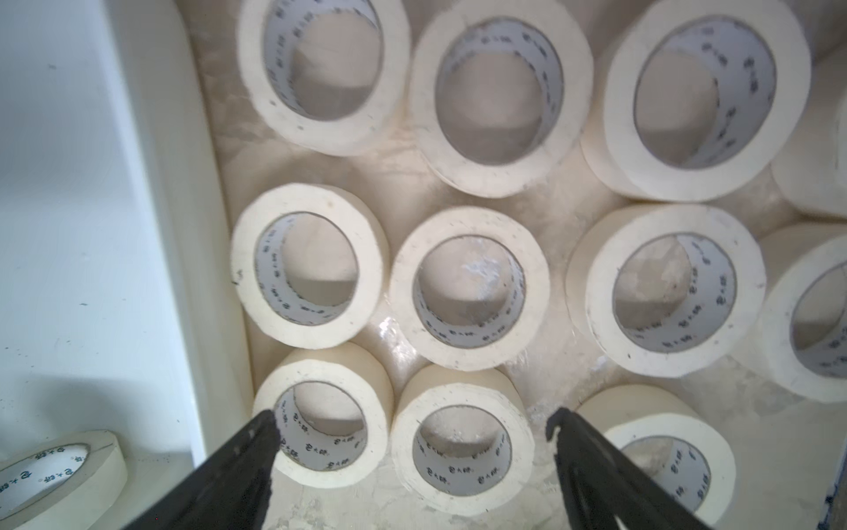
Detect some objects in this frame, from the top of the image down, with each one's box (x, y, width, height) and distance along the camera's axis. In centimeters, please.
- masking tape roll: [581, 0, 229, 201], 17.8 cm
- masking tape roll: [409, 0, 184, 198], 18.1 cm
- masking tape roll: [237, 0, 174, 156], 19.6 cm
- masking tape roll: [231, 183, 158, 165], 23.1 cm
- masking tape roll: [566, 204, 200, 173], 20.9 cm
- masking tape roll: [389, 207, 161, 164], 22.4 cm
- masking tape roll: [253, 343, 141, 145], 26.5 cm
- masking tape roll: [391, 365, 144, 151], 25.6 cm
- masking tape roll: [577, 385, 159, 141], 25.7 cm

